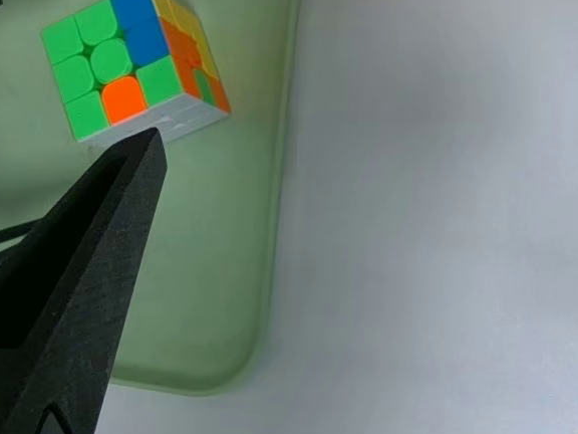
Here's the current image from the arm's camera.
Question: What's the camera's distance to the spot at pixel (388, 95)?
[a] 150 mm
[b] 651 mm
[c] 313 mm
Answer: c

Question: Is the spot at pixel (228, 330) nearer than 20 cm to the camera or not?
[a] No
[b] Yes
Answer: a

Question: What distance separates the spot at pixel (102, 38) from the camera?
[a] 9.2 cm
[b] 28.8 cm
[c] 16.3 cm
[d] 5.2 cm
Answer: b

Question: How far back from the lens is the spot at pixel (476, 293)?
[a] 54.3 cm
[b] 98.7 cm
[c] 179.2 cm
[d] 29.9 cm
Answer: d

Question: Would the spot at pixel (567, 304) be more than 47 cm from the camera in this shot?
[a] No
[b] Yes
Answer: a

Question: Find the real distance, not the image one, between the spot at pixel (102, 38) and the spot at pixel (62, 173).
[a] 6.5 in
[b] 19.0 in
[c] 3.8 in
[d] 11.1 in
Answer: c

